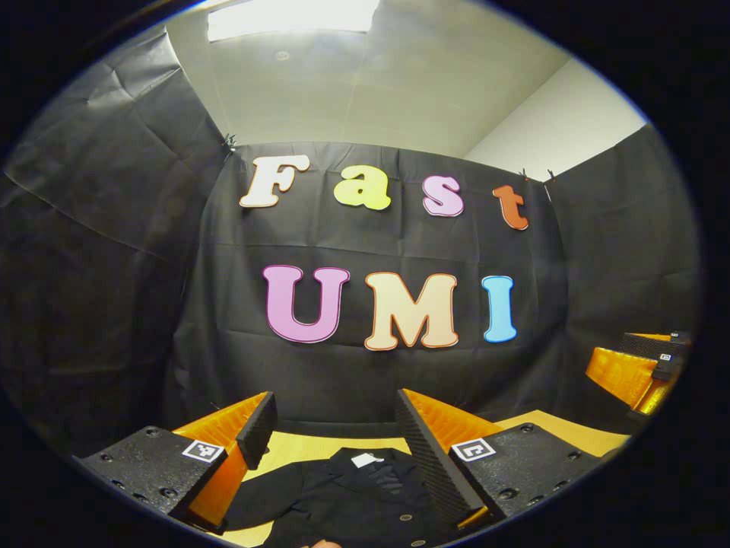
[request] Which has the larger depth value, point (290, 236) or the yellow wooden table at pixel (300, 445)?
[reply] point (290, 236)
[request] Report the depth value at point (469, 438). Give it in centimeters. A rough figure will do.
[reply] around 8 cm
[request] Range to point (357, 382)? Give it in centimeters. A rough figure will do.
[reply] around 72 cm
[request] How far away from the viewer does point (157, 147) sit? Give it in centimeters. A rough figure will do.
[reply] around 42 cm
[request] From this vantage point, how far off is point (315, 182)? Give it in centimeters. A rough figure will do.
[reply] around 92 cm
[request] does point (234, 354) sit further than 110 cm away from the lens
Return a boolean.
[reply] false
